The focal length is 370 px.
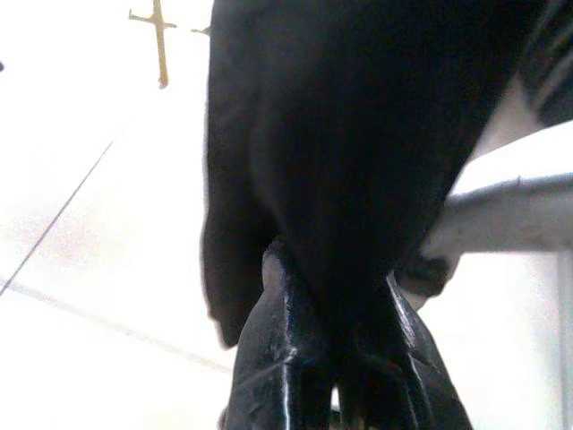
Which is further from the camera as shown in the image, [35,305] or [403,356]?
[35,305]

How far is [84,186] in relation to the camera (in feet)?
2.69

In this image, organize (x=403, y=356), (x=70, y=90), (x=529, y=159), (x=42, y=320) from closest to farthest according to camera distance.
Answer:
(x=403, y=356) → (x=529, y=159) → (x=42, y=320) → (x=70, y=90)

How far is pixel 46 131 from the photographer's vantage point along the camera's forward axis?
0.86 m

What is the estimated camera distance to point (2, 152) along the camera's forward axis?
82.3 centimetres

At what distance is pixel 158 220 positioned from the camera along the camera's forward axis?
2.671ft

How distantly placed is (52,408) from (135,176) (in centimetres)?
47.7

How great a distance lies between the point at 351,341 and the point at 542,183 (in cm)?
23.0

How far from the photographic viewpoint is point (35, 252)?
743mm

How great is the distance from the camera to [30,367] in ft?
2.14

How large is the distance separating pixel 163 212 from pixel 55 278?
24.3 centimetres

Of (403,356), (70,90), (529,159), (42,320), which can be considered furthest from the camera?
(70,90)

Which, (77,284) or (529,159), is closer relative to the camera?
(529,159)

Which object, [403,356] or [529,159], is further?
[529,159]

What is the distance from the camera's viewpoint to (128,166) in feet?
2.81

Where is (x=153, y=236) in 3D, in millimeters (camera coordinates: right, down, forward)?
(-300, 36, 798)

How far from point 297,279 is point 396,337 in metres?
0.02

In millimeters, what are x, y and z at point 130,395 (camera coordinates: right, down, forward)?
(-292, 317, 664)

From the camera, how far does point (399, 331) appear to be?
0.208 feet

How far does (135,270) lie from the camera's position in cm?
75.9

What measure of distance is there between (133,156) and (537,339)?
1012 mm

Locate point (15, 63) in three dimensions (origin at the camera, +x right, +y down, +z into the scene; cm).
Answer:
(-69.5, -39.5, 91.9)

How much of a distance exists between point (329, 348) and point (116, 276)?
78.2 cm
